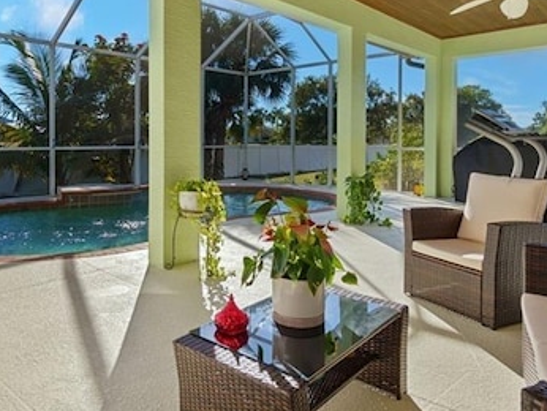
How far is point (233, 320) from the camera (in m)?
1.706
